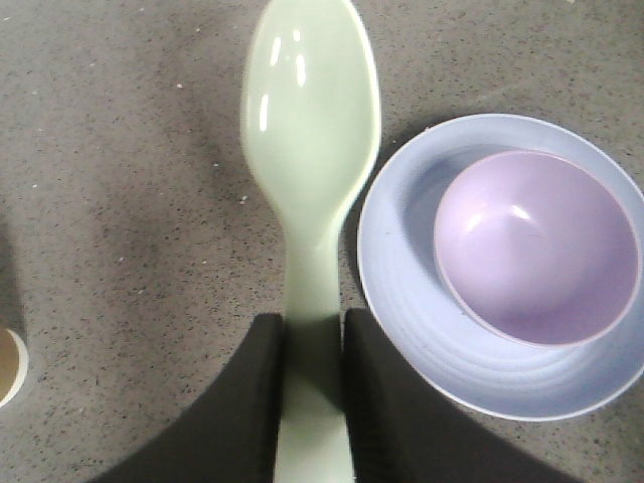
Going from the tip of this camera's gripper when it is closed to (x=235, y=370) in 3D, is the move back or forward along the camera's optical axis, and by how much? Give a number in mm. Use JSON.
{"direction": "back", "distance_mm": 32}

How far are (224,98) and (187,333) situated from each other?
0.20 meters

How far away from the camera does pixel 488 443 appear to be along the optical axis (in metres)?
0.07

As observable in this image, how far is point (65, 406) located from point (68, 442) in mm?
23

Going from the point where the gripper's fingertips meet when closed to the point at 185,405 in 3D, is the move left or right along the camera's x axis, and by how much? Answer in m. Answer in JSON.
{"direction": "left", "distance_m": 0.087}

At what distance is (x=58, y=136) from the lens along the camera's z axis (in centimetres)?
41.0

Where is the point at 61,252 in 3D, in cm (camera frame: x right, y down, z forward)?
(-18.8, 2.4, 37.9)

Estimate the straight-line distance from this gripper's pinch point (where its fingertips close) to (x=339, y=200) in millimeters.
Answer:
36

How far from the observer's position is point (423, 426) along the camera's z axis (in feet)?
0.23

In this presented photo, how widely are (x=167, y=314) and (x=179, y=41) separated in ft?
0.79

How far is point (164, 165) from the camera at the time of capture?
403 mm

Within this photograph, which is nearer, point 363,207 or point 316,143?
point 316,143

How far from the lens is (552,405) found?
0.33 m

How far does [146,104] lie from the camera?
0.42m

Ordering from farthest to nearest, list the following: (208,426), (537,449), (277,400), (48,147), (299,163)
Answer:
(48,147)
(537,449)
(299,163)
(277,400)
(208,426)

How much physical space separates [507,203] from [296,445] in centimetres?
31.9

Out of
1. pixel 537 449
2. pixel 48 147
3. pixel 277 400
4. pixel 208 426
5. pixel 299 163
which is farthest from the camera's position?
pixel 48 147

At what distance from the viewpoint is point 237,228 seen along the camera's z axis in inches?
15.24

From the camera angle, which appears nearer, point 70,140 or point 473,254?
point 473,254

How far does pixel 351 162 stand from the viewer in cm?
12.4

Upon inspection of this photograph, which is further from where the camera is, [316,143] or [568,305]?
[568,305]

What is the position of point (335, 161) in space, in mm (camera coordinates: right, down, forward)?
(6, -15, 125)

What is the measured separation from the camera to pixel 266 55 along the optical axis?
12.2 cm

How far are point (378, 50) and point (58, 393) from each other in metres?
0.37

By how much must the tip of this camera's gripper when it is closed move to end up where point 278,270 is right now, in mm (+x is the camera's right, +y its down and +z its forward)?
(-25, 7, 257)

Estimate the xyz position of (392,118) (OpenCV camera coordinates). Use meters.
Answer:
(0.069, -0.087, 0.421)
